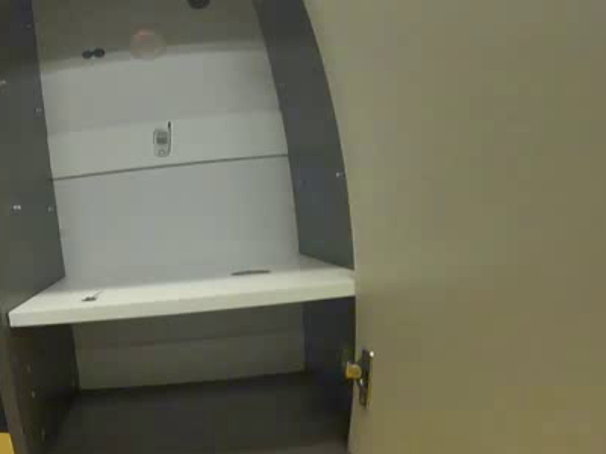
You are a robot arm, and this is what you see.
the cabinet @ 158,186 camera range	11.6 in
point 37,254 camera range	8.6 in
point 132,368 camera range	10.7 in
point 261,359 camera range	11.4 in
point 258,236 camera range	12.1 in
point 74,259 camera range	11.0 in
